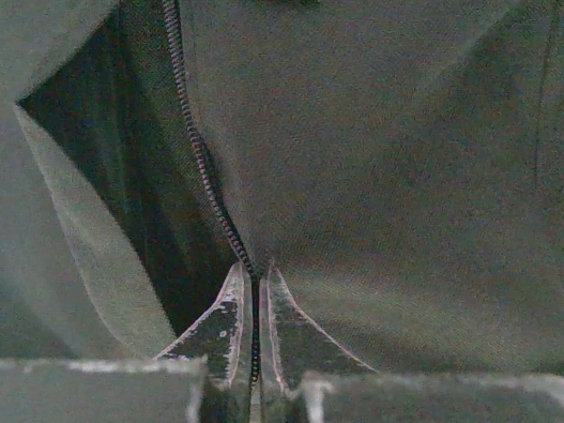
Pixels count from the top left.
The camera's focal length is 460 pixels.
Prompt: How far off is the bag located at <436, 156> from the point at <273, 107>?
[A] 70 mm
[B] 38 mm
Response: A

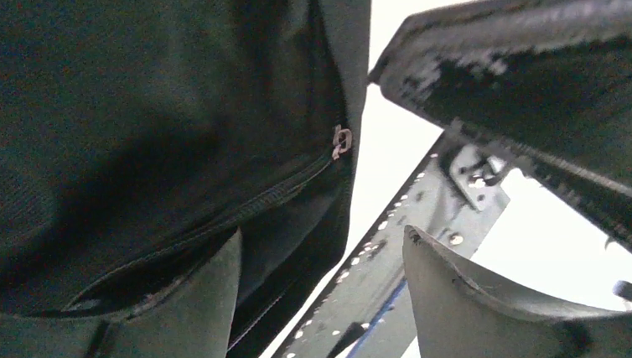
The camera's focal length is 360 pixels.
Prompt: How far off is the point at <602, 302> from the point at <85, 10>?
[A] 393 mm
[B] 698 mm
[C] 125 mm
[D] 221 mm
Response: B

